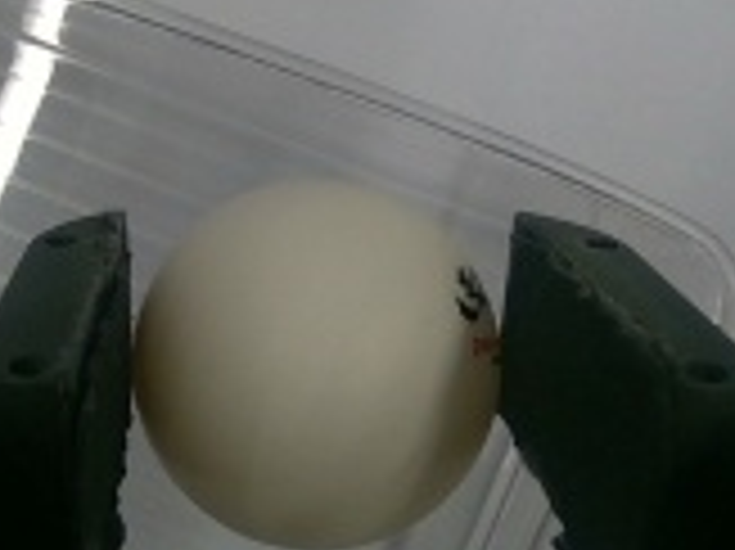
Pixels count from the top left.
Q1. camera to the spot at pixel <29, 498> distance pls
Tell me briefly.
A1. 0.07 metres from the camera.

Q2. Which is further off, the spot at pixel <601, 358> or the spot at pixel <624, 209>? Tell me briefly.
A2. The spot at pixel <624, 209>, I'd say.

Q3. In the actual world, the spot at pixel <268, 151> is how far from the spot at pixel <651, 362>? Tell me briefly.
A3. It comes to 0.14 metres.

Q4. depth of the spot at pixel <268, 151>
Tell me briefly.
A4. Somewhere near 0.21 metres.

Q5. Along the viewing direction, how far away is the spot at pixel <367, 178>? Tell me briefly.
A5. 0.21 metres from the camera.

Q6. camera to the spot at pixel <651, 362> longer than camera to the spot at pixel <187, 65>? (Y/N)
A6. N.

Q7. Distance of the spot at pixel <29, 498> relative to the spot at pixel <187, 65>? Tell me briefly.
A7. ~0.15 metres

